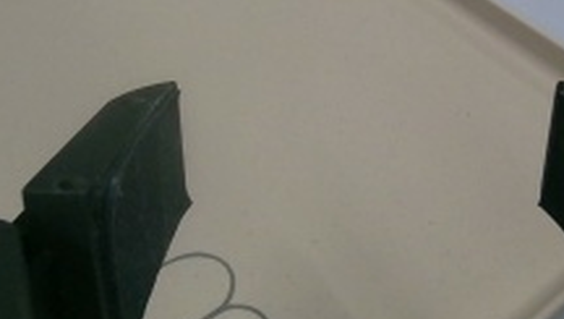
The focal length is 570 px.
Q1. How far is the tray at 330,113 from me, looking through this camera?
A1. In camera coordinates, the tray at 330,113 has a depth of 22.7 cm.

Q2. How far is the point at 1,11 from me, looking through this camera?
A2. In camera coordinates, the point at 1,11 has a depth of 28.8 cm.

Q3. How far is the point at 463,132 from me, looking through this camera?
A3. In camera coordinates, the point at 463,132 has a depth of 21.5 cm.

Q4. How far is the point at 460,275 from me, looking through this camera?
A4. In camera coordinates, the point at 460,275 has a depth of 17.9 cm.

